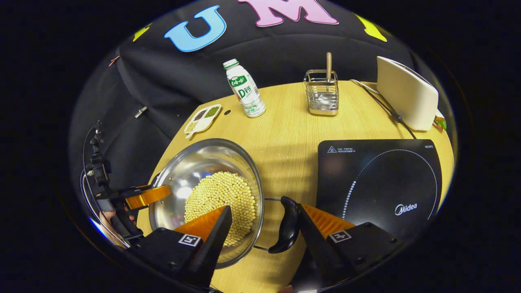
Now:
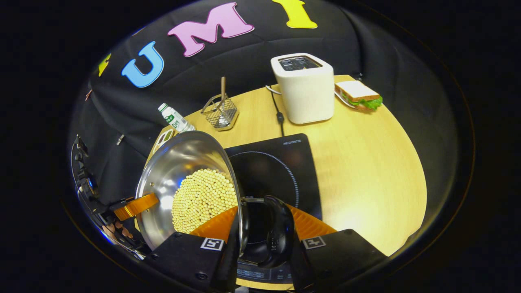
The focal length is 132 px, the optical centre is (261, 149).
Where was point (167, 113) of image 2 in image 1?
[237, 72]
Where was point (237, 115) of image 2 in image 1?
[339, 102]
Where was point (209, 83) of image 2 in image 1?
[277, 62]
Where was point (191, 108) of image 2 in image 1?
hidden
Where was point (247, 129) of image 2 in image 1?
[360, 122]
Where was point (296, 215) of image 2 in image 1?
on the gripper
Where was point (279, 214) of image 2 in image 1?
on the gripper
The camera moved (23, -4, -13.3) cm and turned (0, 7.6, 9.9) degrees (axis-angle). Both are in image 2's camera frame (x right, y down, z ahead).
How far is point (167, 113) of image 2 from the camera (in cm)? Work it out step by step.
In image 1: (237, 72)
Lens distortion: too large to triangulate
Depth ≈ 39.3 cm
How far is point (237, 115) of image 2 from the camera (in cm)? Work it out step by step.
In image 1: (339, 102)
Lens distortion: too large to triangulate
Depth ≈ 46.1 cm
